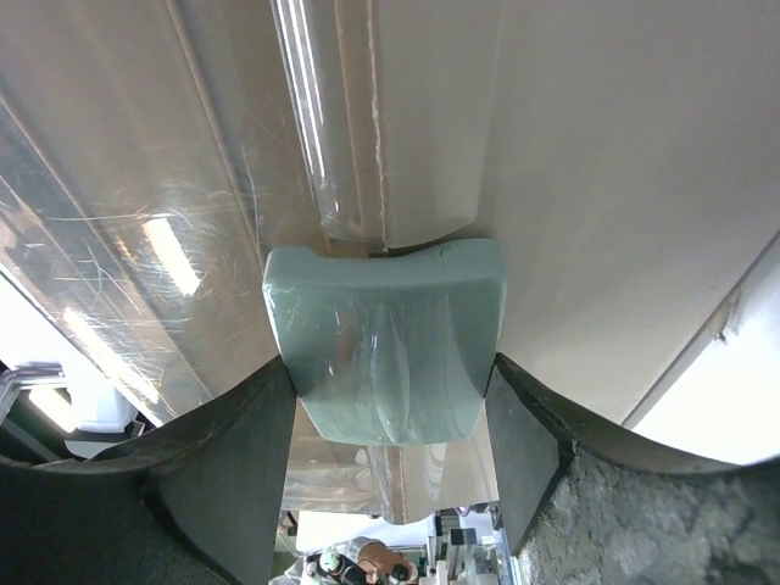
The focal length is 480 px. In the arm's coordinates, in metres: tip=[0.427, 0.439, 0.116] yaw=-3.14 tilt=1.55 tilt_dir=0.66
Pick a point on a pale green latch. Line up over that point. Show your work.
Pale green latch: pixel (390, 334)
Going straight down, the gripper lands at: (734, 345)
Offset right in the image ≈ -0.008 m
Offset up in the image ≈ 0.032 m
Image right, in the arm's axes = (cos(yaw), sin(yaw)) = (cos(-3.14), sin(-3.14)) = (-1.000, -0.002)
Image up, in the arm's axes = (-sin(yaw), cos(yaw)) = (0.002, -1.000)
Move = offset right × image right + offset up × image up = -0.008 × (-1.000, -0.002) + 0.032 × (0.002, -1.000) = (0.008, -0.032) m
Goal = tip + move = (0.427, 0.439) + (0.008, -0.032) = (0.435, 0.407) m
Length of the move = √(0.008² + (-0.032)²) = 0.033 m
Lined up before moving (within 0.02 m)? 0.033 ≥ 0.02, so no
